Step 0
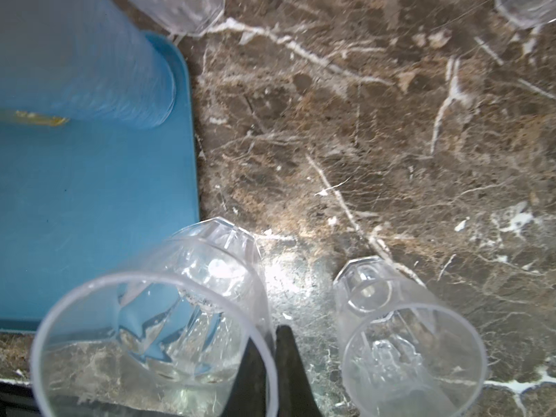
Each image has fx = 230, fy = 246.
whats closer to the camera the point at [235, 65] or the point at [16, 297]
the point at [235, 65]

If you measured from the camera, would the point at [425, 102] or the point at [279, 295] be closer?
the point at [425, 102]

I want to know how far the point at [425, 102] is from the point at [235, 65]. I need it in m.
0.163 metres

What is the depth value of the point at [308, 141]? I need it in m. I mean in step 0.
0.209 metres

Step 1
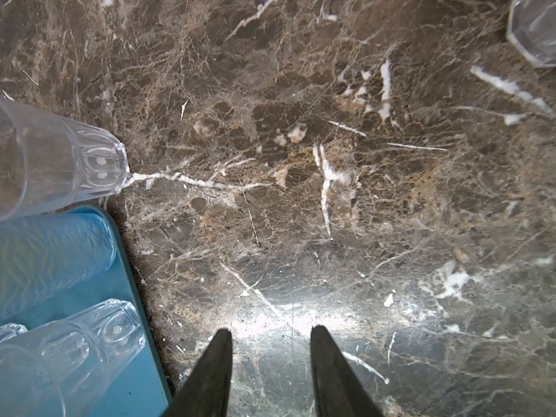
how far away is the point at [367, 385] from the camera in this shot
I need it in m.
0.205 metres

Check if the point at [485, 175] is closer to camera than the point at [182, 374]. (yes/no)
yes

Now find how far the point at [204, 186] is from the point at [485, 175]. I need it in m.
0.221 metres

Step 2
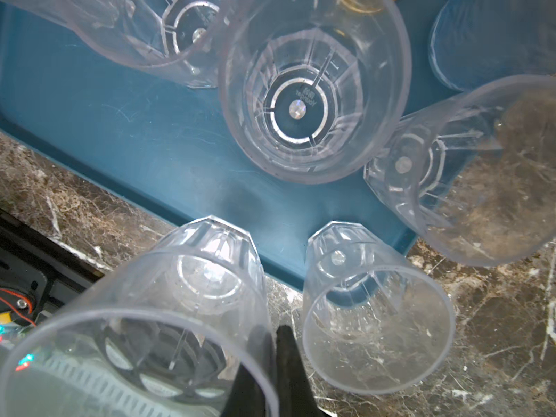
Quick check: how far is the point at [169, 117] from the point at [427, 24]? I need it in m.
0.212 metres

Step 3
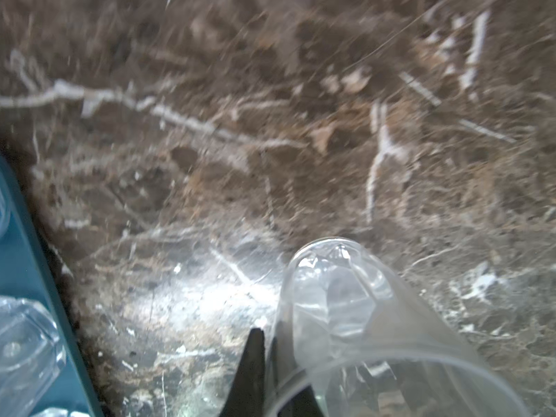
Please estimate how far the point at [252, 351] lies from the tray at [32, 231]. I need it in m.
0.154 metres

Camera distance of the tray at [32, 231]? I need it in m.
0.136 metres

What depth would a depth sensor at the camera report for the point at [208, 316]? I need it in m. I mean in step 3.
0.165 metres

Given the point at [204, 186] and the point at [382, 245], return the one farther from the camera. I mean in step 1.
the point at [204, 186]

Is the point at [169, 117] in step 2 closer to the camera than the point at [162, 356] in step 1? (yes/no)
yes

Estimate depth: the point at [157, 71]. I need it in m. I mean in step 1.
0.217 metres

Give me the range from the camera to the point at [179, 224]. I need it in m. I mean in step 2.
0.207 metres

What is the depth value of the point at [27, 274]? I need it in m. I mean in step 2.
0.223 metres

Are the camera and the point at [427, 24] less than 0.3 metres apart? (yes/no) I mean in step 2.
yes

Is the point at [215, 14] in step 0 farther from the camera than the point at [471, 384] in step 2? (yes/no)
no

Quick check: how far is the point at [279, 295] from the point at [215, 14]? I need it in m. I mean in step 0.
0.246 metres

